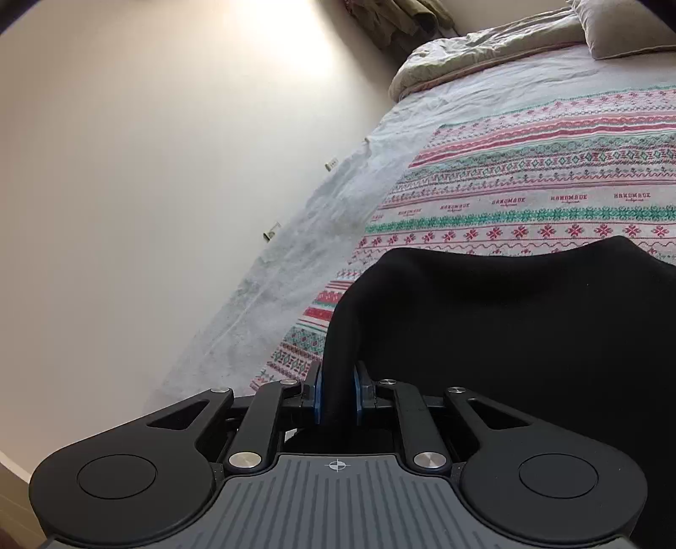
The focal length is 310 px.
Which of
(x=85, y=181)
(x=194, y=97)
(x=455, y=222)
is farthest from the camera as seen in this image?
(x=194, y=97)

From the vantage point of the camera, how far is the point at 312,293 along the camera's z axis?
1.353 ft

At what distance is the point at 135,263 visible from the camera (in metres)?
0.944

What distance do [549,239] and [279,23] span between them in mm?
1828

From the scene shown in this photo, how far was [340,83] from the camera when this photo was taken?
1.503 metres

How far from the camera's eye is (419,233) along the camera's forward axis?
0.355m

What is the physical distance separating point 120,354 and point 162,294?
0.876 ft

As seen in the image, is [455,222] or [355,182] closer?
[455,222]

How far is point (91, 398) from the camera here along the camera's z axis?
0.738m

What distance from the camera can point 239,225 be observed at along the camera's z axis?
3.948ft

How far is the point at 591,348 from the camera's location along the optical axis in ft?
0.406

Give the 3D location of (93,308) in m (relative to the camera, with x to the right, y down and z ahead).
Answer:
(-0.834, 0.056, 0.831)

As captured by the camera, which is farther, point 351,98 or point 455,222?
point 351,98

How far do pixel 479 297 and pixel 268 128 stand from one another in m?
1.384

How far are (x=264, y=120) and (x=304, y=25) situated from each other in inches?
30.28

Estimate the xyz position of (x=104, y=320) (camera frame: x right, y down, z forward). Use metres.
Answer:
(-0.798, 0.097, 0.852)

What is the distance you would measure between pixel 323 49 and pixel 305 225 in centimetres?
151.6

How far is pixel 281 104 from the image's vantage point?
1307 millimetres

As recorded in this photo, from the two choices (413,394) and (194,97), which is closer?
(413,394)

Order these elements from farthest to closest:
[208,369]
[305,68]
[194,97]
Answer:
[305,68]
[194,97]
[208,369]

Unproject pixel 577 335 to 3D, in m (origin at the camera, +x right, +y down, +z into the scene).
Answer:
(0.126, 0.023, 0.132)

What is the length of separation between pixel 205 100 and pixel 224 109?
3.78 inches

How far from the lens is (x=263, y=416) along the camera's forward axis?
7.5 cm
